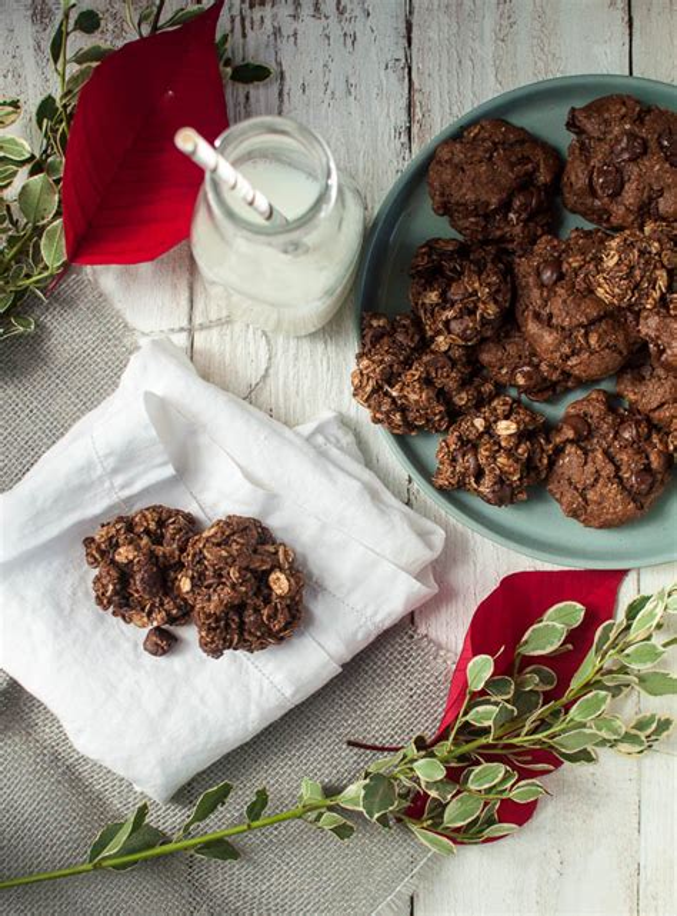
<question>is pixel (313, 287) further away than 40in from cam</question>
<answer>Nope.</answer>
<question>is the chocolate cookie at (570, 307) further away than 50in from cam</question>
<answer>Nope.</answer>
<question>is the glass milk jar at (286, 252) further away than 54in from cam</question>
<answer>Nope.</answer>
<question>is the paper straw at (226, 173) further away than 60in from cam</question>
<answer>Nope.</answer>
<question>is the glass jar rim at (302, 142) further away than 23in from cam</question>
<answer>Yep.</answer>
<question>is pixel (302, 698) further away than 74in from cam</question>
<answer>Nope.</answer>
